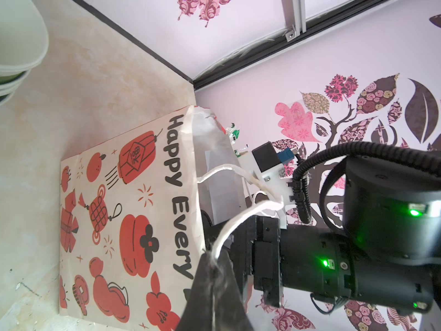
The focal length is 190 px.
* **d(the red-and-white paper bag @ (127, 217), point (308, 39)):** 74.5cm
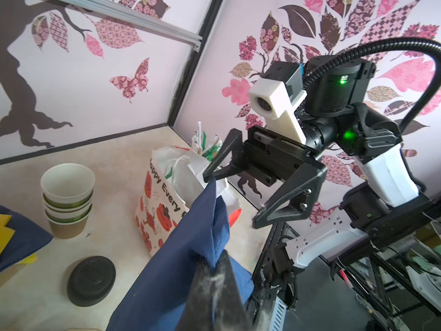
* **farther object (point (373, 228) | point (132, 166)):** point (132, 166)
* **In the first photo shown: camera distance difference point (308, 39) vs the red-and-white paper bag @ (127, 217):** 44.7cm
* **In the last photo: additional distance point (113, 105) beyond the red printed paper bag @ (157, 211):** 28.8cm
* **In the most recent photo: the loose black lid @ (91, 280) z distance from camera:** 38.9cm
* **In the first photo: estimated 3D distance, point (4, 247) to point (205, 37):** 66.4cm
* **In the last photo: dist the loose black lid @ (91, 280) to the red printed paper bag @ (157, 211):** 18.8cm
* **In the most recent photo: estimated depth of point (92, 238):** 46.6cm
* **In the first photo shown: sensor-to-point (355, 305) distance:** 58.5cm
